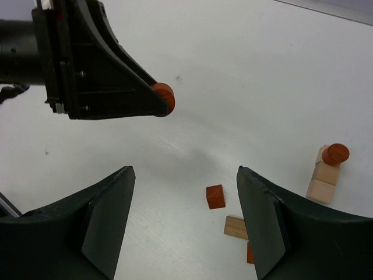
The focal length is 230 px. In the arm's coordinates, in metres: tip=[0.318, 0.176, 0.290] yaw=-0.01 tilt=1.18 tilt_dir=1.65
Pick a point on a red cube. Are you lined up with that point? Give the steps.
Red cube: pixel (215, 197)
Going straight down, the gripper lands at: (220, 197)
Offset right in the image ~ -0.009 m
Offset up in the image ~ 0.000 m
Image right, in the arm's axes = (cos(yaw), sin(yaw)) = (cos(-0.01), sin(-0.01)) = (1.000, -0.010)
Image up, in the arm's axes = (-sin(yaw), cos(yaw)) = (0.010, 1.000)
Move = offset right * image right + offset up * image up = -0.009 * (1.000, -0.010) + 0.000 * (0.010, 1.000) = (-0.009, 0.000) m
New position = tip + move = (0.318, 0.176) + (-0.009, 0.000) = (0.309, 0.176) m
Distance to move = sqrt((-0.009)**2 + 0.000**2) = 0.009 m
Lined up (within 0.02 m)? 0.009 < 0.02, so yes
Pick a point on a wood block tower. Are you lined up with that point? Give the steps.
Wood block tower: pixel (326, 175)
Going straight down, the gripper lands at: (220, 197)
Offset right in the image ~ 0.168 m
Offset up in the image ~ 0.028 m
Image right, in the arm's axes = (cos(yaw), sin(yaw)) = (cos(-0.01), sin(-0.01)) = (1.000, -0.010)
Image up, in the arm's axes = (-sin(yaw), cos(yaw)) = (0.010, 1.000)
Move = offset right * image right + offset up * image up = 0.168 * (1.000, -0.010) + 0.028 * (0.010, 1.000) = (0.168, 0.026) m
New position = tip + move = (0.318, 0.176) + (0.168, 0.026) = (0.486, 0.202) m
Distance to move = sqrt(0.168**2 + 0.026**2) = 0.170 m
Lined up (within 0.02 m)? 0.170 >= 0.02, so no
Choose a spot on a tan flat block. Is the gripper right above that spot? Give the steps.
Tan flat block: pixel (236, 227)
Going straight down, the gripper lands at: (220, 197)
Offset right in the image ~ 0.024 m
Offset up in the image ~ -0.050 m
Image right, in the arm's axes = (cos(yaw), sin(yaw)) = (cos(-0.01), sin(-0.01)) = (1.000, -0.010)
Image up, in the arm's axes = (-sin(yaw), cos(yaw)) = (0.010, 1.000)
Move = offset right * image right + offset up * image up = 0.024 * (1.000, -0.010) + (-0.050) * (0.010, 1.000) = (0.024, -0.050) m
New position = tip + move = (0.318, 0.176) + (0.024, -0.050) = (0.342, 0.126) m
Distance to move = sqrt(0.024**2 + (-0.050)**2) = 0.055 m
Lined up (within 0.02 m)? 0.055 >= 0.02, so no
